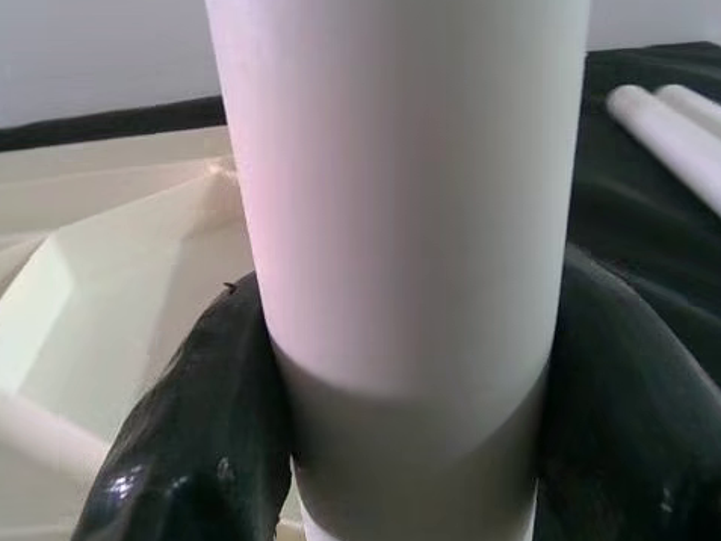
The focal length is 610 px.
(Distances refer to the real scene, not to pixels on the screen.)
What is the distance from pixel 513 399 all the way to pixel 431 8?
0.04 m

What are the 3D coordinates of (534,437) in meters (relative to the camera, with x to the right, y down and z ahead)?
(0.020, 0.019, 0.073)

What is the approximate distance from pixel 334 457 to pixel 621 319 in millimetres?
36

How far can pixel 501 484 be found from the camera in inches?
2.87

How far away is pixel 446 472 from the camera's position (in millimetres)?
70

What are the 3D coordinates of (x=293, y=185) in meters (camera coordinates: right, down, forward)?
(-0.006, -0.008, 0.057)

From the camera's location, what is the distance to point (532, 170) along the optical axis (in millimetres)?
57

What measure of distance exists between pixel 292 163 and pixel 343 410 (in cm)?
2.9

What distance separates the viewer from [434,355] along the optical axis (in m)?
0.06

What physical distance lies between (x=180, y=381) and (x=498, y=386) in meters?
0.03

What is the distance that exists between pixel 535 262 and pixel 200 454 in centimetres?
3.8

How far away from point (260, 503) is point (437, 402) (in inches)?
0.83

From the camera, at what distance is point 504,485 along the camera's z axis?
0.07 meters

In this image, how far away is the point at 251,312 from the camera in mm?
72

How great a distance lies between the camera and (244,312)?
0.07 metres

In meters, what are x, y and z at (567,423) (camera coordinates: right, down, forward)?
(0.022, 0.017, 0.068)

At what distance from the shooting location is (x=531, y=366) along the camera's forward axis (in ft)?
0.22

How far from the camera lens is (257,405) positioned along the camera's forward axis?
68mm
